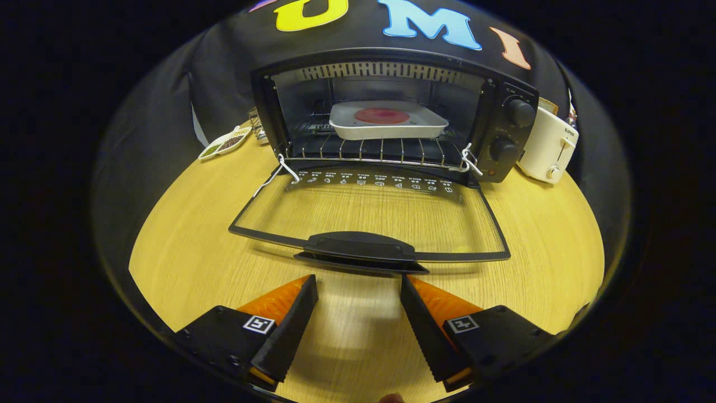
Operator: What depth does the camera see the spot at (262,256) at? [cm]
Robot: Around 16.0 centimeters.
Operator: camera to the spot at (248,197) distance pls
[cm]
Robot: Around 22.0 centimeters.
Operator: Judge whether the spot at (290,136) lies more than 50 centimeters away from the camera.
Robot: No.
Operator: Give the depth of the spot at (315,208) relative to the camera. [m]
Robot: Around 0.198 meters.
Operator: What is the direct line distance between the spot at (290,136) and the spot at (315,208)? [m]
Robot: Around 0.115 meters.
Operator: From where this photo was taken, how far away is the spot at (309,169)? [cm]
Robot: Around 23.5 centimeters.
